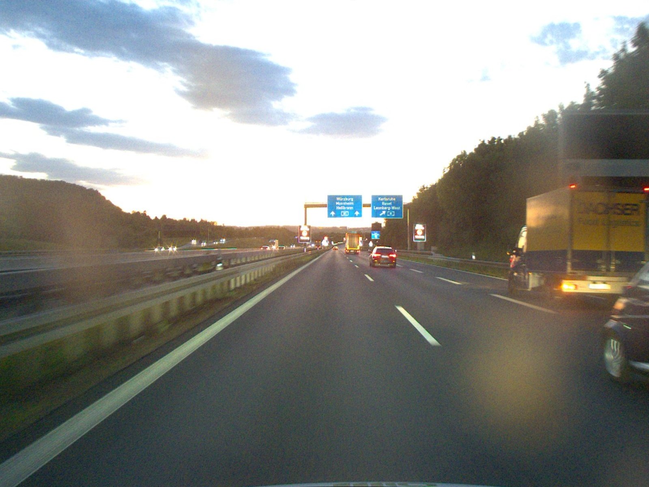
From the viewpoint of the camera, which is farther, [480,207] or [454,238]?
[454,238]

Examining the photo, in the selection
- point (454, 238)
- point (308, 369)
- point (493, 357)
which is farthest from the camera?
point (454, 238)

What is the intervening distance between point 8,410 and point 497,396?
461 centimetres

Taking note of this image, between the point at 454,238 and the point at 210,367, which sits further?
the point at 454,238

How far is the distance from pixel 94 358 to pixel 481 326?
684 centimetres

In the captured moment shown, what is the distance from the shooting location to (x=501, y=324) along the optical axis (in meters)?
12.5

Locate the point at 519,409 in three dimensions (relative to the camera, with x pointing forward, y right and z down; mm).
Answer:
(6106, 1837, 1488)

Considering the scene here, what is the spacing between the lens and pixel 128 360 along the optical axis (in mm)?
8536

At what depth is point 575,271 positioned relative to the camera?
1572 centimetres

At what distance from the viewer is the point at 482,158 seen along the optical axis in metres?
77.9

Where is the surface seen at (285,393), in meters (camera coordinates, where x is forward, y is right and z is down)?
(6.71, -0.40, 1.45)

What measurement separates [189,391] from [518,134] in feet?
234

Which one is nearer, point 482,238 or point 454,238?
point 482,238

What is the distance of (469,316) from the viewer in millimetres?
14045

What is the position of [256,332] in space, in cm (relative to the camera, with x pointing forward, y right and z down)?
(1115, -114, 143)

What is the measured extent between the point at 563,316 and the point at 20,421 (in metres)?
11.8

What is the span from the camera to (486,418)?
5763mm

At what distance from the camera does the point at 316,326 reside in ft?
39.9

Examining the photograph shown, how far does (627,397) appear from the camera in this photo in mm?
6575

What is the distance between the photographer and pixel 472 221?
72079 mm

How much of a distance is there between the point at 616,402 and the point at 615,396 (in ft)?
1.08

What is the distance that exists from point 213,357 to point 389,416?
3597mm

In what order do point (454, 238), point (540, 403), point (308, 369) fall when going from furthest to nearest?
point (454, 238)
point (308, 369)
point (540, 403)
